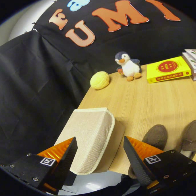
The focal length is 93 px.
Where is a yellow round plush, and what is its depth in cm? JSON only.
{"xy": [99, 80], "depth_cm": 69.2}
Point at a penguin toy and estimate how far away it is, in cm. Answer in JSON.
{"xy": [127, 66], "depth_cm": 56.9}
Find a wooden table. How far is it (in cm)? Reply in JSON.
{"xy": [158, 102], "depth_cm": 37.9}
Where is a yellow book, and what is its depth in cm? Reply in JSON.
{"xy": [168, 69], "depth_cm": 38.9}
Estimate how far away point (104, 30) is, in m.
0.59
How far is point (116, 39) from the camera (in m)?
0.63
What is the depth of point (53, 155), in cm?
8.1
